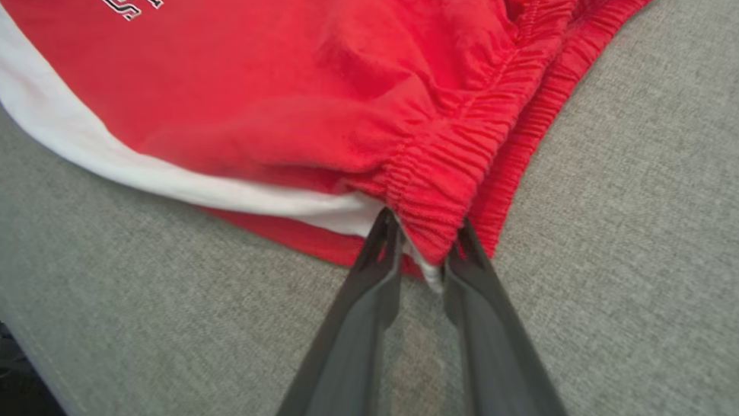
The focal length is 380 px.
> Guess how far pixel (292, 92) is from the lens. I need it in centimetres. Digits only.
13.6
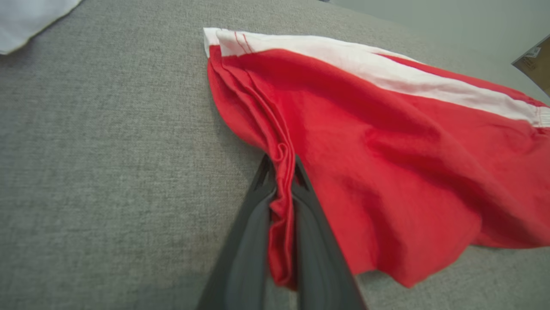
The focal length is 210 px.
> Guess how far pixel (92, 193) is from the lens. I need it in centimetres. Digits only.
8.3
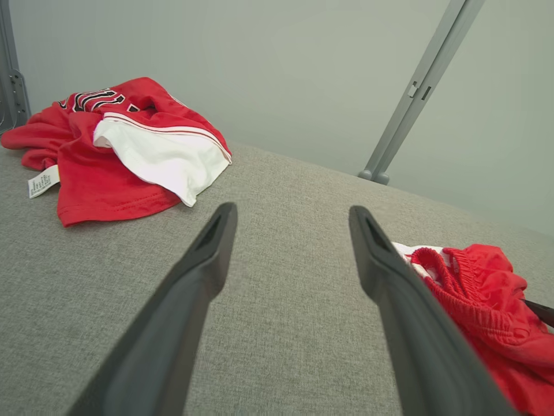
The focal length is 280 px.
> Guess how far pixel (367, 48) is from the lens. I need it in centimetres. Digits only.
55.1
